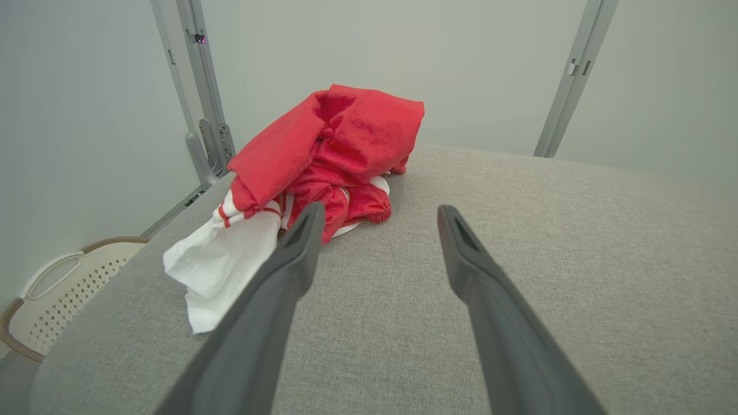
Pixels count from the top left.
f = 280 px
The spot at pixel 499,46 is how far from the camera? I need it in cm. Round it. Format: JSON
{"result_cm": 64}
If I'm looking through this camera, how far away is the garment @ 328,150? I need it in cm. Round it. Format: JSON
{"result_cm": 26}
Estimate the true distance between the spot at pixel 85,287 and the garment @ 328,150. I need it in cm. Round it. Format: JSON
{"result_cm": 62}
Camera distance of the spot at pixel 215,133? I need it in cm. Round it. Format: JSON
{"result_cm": 84}
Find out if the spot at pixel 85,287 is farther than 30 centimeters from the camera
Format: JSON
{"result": true}
